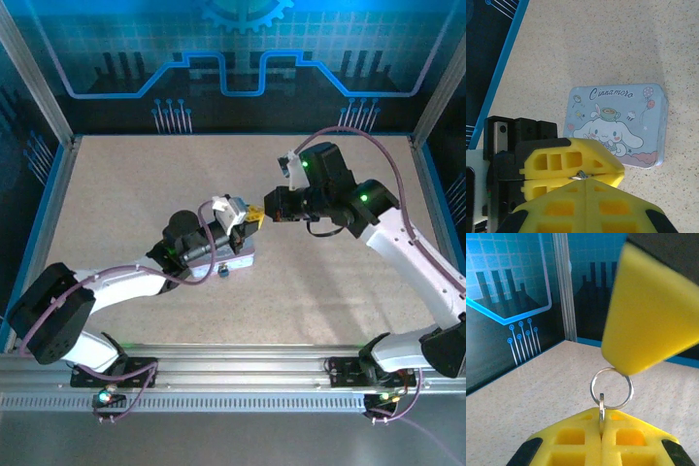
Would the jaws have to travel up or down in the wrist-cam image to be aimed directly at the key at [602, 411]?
Up.

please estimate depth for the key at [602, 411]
3.3 in.

